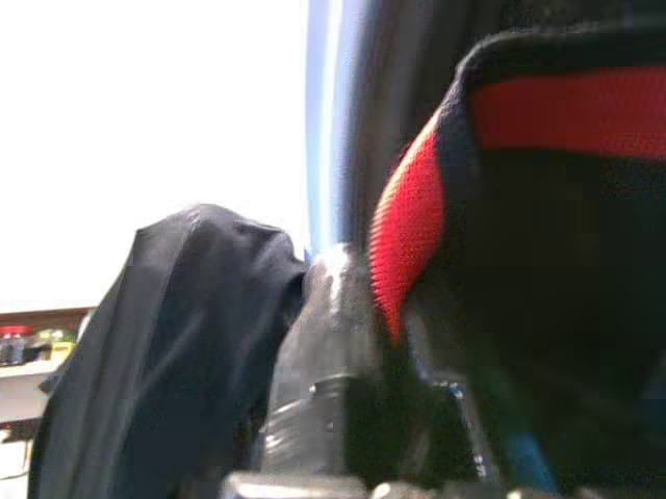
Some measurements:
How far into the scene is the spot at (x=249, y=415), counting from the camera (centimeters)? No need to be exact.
About 32 cm from the camera.
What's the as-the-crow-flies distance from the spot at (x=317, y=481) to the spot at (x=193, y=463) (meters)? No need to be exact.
~0.27 m
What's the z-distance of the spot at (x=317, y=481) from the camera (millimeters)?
Depth: 68 mm.
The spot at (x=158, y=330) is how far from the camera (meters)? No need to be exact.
Its depth is about 0.34 m.
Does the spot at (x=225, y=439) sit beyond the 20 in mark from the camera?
no
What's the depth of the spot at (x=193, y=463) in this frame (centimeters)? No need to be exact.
Approximately 30 cm.
